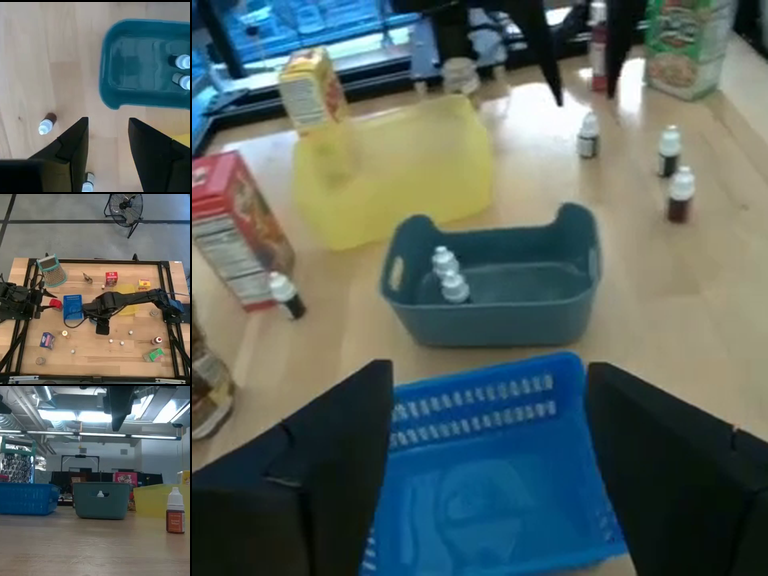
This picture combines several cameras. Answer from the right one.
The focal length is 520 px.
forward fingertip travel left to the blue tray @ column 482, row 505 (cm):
15
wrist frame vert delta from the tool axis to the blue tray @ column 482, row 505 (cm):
down 17
